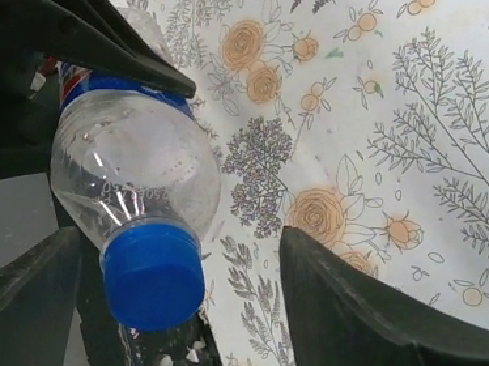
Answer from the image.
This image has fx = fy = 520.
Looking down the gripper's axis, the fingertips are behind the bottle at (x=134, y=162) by 3.3 centimeters.
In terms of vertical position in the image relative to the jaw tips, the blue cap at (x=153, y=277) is further down.
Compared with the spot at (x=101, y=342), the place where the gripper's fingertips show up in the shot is higher.
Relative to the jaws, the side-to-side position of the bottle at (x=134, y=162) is 1.6 centimeters to the left.
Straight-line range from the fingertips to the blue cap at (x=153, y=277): 1.4 centimeters.
